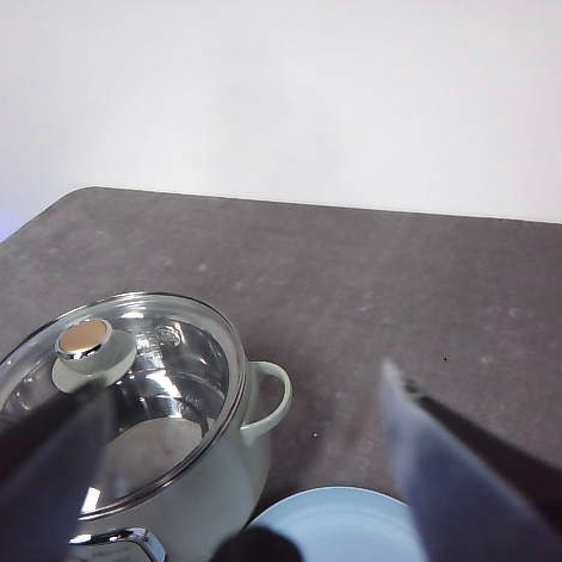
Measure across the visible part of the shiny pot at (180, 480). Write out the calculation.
Physical size ~ 25.1 cm
Opposite edges: (45, 325), (232, 533)
Size in the image = sqrt((232 - 45)**2 + (533 - 325)**2) = 280 px
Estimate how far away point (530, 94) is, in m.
0.653
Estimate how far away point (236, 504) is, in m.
0.435
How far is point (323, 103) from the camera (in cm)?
77.8
